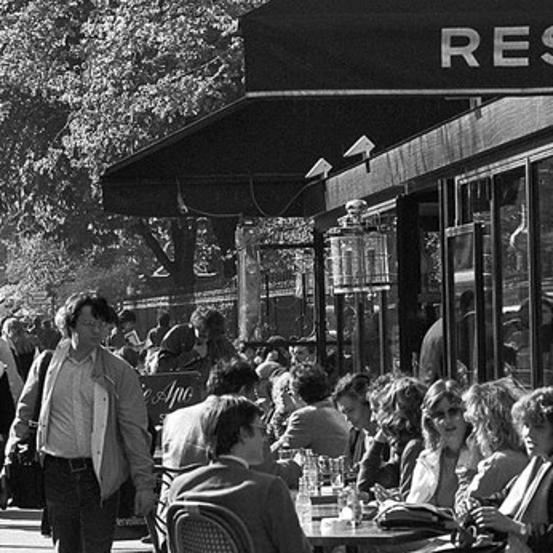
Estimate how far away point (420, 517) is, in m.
8.45
